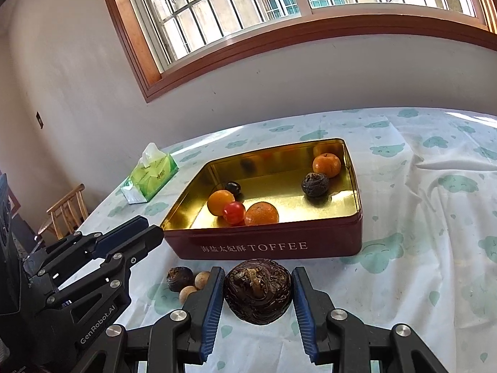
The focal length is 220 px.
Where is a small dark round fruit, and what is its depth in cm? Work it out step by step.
Position in the image: (315, 184)
Edge pixels: (301, 184), (328, 186)
Apparent size = √((328 − 301)² + (186 − 184)²) = 27 px
Actual size ≈ 3.6 cm
Distance from the camera = focal length × actual size ÷ apparent size = 220 × 3.6 ÷ 27 = 29.3 cm
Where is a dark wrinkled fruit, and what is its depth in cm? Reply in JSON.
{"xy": [258, 287], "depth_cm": 10.2}
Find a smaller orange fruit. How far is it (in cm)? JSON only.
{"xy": [327, 164], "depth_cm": 29.5}
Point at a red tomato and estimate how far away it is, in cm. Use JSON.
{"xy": [233, 211], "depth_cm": 28.6}
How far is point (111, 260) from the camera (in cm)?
12.9
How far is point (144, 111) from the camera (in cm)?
88.9
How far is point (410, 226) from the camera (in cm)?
19.7
